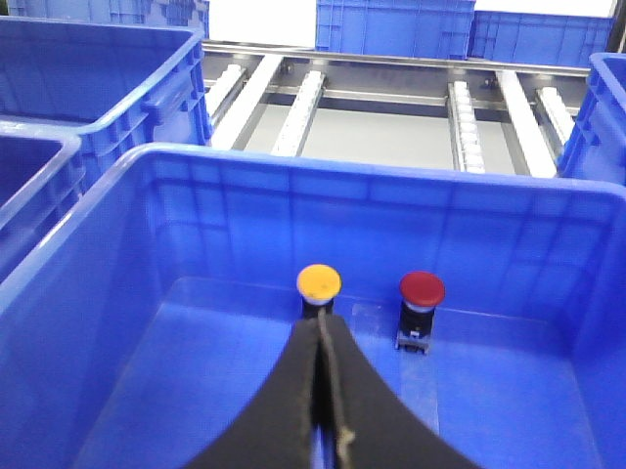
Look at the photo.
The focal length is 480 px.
Comparing how far the yellow button @ <320, 285> and the spot at <32, 256> are from the camera, the farther is the yellow button @ <320, 285>.
The range from the camera to the spot at <336, 423> is 74 millimeters.
Measured from the camera, the spot at <389, 352> is 442 millimeters away.
Of the spot at <52, 266> and the spot at <288, 185>, the shallower in depth is the spot at <52, 266>.
Seen from the camera, the spot at <325, 96> lies at a depth of 1011 millimeters.
Seen from the camera, the spot at <111, 139> lies at a depth of 472 millimeters.
